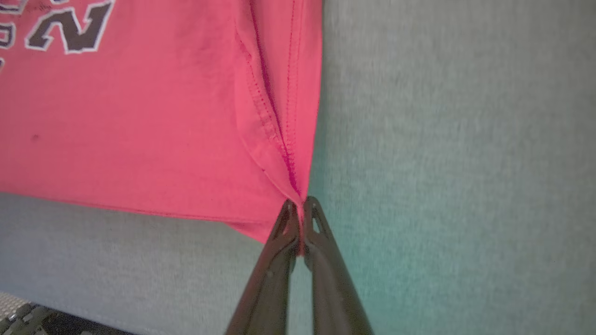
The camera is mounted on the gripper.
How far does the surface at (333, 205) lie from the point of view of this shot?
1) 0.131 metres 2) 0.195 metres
1) 0.131 metres
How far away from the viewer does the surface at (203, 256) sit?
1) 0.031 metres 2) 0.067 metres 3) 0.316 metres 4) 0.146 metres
4) 0.146 metres
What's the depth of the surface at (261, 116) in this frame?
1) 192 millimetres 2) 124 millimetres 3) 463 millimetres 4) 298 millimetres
2) 124 millimetres
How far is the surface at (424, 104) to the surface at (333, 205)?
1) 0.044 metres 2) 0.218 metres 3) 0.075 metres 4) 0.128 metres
3) 0.075 metres
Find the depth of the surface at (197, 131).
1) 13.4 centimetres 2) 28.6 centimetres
1) 13.4 centimetres
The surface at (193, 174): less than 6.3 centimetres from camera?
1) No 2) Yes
1) No
